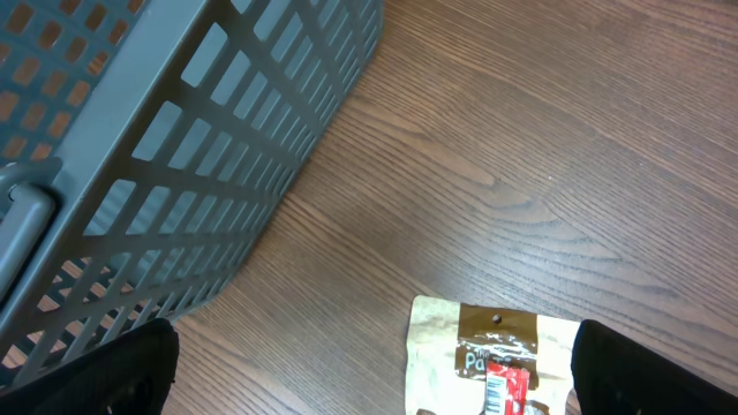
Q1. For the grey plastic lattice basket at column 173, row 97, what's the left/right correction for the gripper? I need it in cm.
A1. Left: 7.5 centimeters

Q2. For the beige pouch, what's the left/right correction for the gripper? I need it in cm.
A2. Right: 8.4 centimeters

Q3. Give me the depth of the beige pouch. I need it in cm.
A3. Around 34.1 centimeters

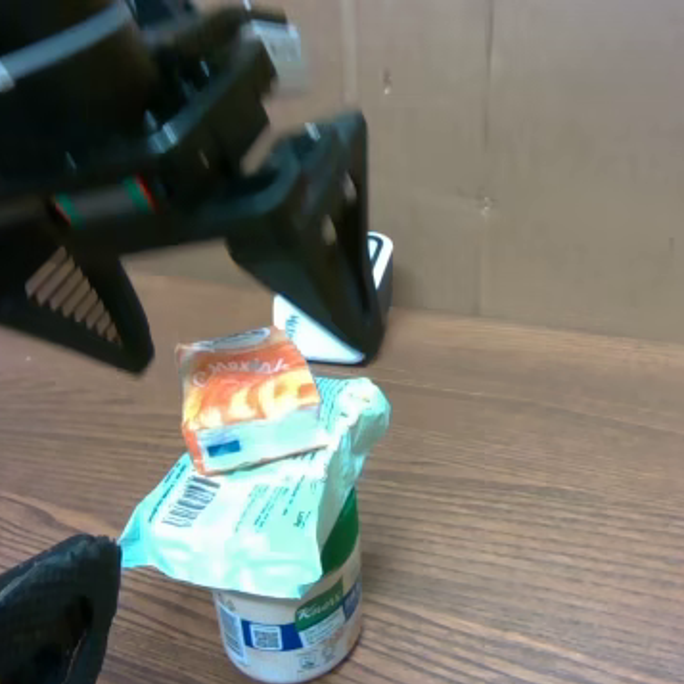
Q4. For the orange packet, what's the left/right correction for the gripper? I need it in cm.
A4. Left: 6.5 centimeters

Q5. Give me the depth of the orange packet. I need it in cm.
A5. Around 24.1 centimeters

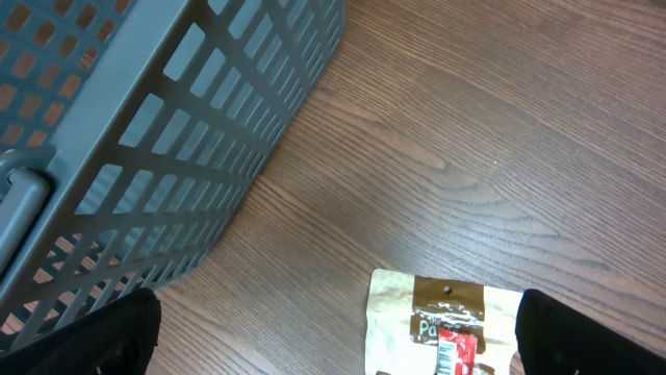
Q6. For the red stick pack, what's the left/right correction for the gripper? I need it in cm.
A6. Right: 11.3 centimeters

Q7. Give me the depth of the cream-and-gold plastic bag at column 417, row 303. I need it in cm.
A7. Around 33.7 centimeters

